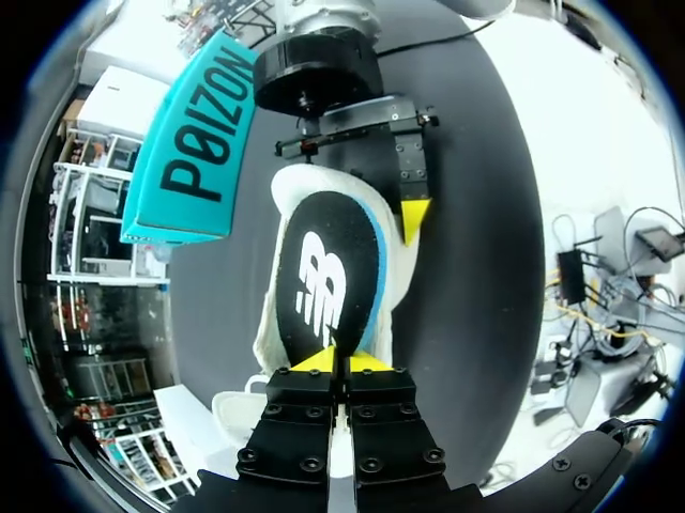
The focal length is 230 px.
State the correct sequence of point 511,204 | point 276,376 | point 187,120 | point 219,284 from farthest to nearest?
point 219,284 → point 187,120 → point 511,204 → point 276,376

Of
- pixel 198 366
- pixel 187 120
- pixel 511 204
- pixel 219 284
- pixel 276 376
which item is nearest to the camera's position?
pixel 276 376

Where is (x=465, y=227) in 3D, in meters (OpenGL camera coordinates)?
(0.104, 0.030, -0.171)

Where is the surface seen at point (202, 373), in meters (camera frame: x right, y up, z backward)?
(-0.300, -0.239, -0.373)

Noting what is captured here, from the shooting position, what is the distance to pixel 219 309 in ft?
1.09

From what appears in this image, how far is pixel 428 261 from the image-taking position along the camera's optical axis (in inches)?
7.29

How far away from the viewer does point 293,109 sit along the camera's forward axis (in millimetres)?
133

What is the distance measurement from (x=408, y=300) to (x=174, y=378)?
376.1cm

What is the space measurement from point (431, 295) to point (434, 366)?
0.214ft

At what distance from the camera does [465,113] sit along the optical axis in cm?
16.8

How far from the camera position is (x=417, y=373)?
0.18m

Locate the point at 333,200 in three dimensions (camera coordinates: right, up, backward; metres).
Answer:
(-0.005, 0.033, -0.117)

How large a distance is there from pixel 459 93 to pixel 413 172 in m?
0.14

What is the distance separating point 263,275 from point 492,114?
32.7 cm

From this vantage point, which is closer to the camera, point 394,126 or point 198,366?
point 394,126

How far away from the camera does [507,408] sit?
5.32 inches

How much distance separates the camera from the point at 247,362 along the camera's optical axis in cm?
29.3

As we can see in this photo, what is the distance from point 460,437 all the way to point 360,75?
0.31 m

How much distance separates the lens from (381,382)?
7.8 centimetres

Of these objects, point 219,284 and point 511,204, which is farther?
point 219,284

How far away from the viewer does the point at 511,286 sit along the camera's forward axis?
14.9 cm

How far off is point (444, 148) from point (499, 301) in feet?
0.48
